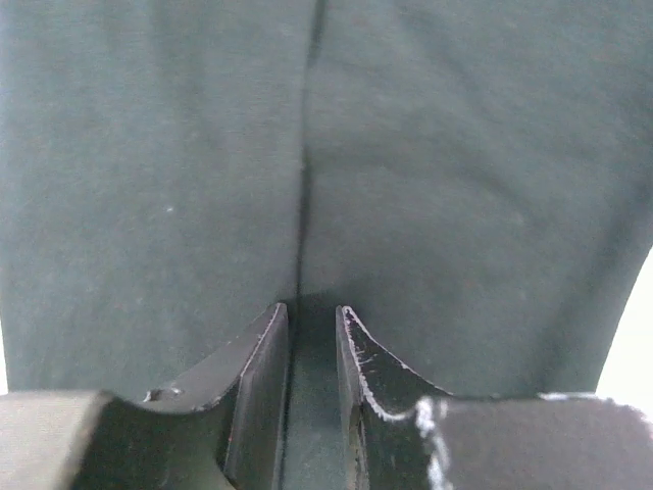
> depth of pixel (374, 168)
Round it.
Somewhere near 6 inches.
> camera to pixel (212, 57) distance pls
Round it.
It's roughly 5 inches from the lens.
> camera to pixel (282, 441) distance pls
Round it.
6 inches.
> I want to know how far pixel (393, 210) is from the camera. Round it.
About 6 inches.
> Depth reading at pixel (242, 173)? Round it.
6 inches.
> What's the depth of pixel (286, 252) in this frame? Round it.
That's 6 inches.
> Pixel (374, 168) is how far from pixel (242, 173)? Round it.
2 inches or so.
